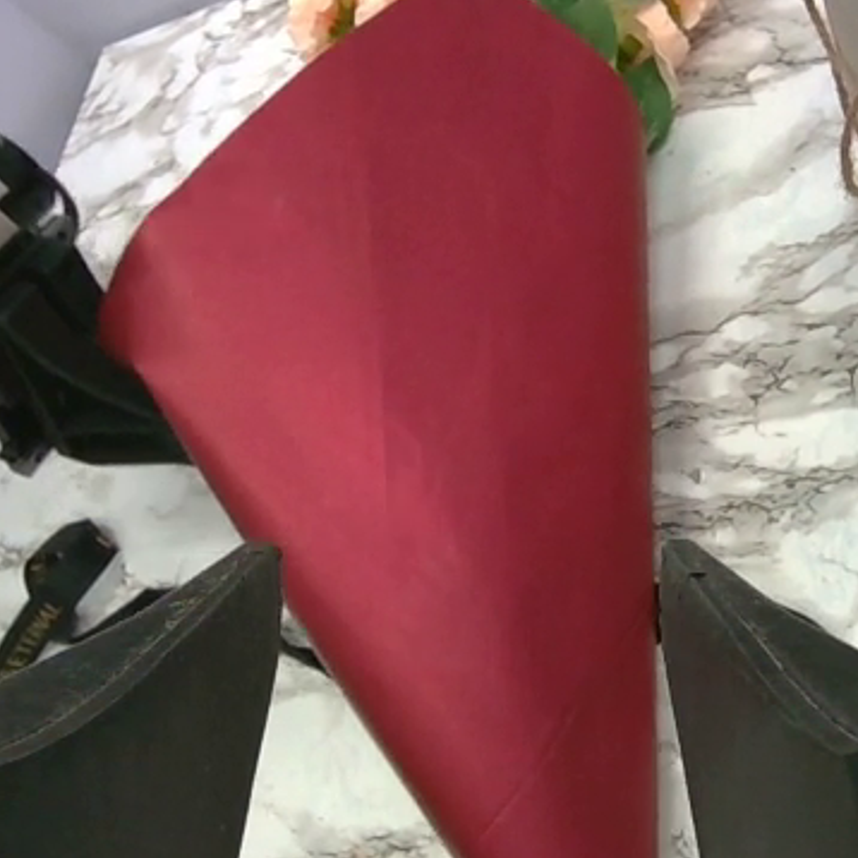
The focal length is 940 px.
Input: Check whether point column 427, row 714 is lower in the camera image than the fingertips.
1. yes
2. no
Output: 1. yes
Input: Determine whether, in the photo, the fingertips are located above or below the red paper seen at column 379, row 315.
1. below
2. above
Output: 1. below
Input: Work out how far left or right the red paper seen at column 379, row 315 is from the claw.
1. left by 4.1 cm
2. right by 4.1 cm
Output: 1. left by 4.1 cm
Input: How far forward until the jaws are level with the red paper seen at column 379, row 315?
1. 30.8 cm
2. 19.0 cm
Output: 2. 19.0 cm
